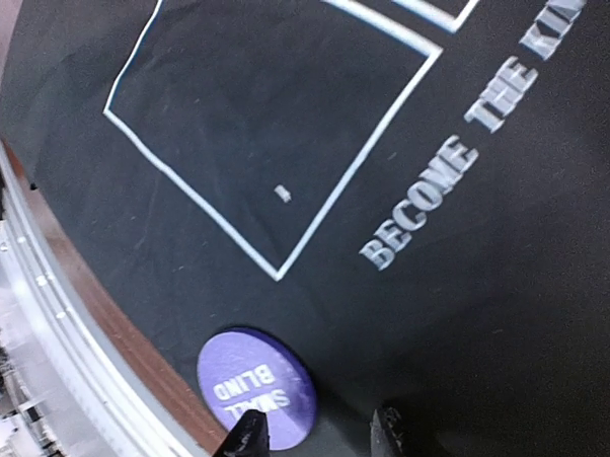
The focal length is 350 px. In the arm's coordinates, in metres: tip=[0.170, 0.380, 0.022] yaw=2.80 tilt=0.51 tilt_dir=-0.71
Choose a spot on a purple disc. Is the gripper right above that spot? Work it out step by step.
Purple disc: at (247, 370)
Spot straight below the gripper: (328, 415)
Gap right in the image ~ -0.027 m
Gap up in the image ~ 0.011 m
Image right, in the arm's axes = (cos(yaw), sin(yaw)) = (cos(2.80), sin(2.80)) = (-0.942, 0.335)
Image up, in the arm's axes = (-sin(yaw), cos(yaw)) = (-0.335, -0.942)
Move = gap right * image right + gap up * image up = -0.027 * (-0.942, 0.335) + 0.011 * (-0.335, -0.942) = (0.022, -0.019) m
Target = tip + move = (0.170, 0.380) + (0.022, -0.019) = (0.192, 0.361) m
Distance to move = sqrt(0.022**2 + (-0.019)**2) = 0.029 m
Lined up (within 0.02 m)? 0.029 >= 0.02, so no
